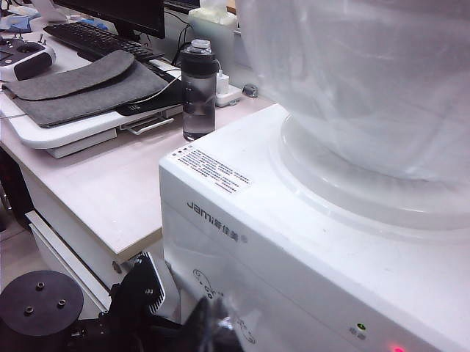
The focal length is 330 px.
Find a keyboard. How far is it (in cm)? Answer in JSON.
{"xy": [93, 42], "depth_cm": 96.1}
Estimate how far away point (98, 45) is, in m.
0.94
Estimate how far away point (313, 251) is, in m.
0.22
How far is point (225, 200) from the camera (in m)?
0.26
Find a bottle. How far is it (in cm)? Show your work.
Location: (200, 66)
Edges: (183, 90), (215, 89)
Size in the image = √((215 − 183)² + (90 − 89)²) = 32 px
Real size ≈ 6.5 cm
Depth = focal length × real size / size in the image = 330 × 6.5 / 32 = 67.0 cm
